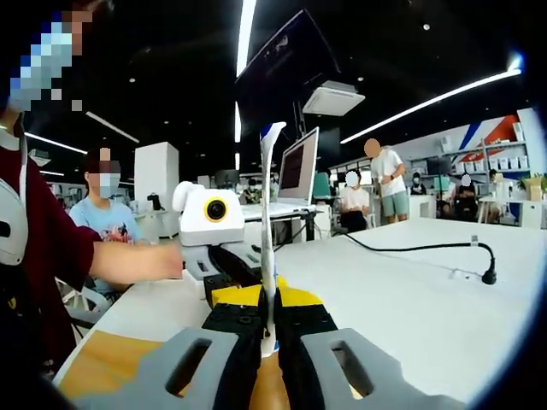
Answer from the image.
Need depth of the surface at (338, 252) from the camera. Measure in metres.

0.447

The surface at (155, 308) — depth? Measure in metres.

0.204

I need to know which is nearer the camera, the surface at (152, 176) or the surface at (255, 217).

surface at (255, 217)

Please give distance of the surface at (338, 252) from the surface at (207, 295). Measure in metres.

0.395

Distance from the surface at (415, 271) to the surface at (336, 96)? Measure in metres.

3.201

